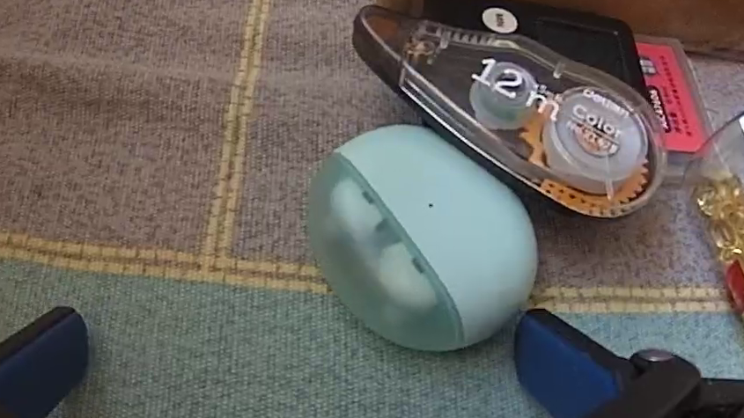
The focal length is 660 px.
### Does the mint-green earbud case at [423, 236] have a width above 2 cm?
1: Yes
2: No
1

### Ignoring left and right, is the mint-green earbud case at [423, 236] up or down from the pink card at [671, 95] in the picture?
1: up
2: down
2

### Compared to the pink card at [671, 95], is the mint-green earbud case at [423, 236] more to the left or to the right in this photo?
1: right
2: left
2

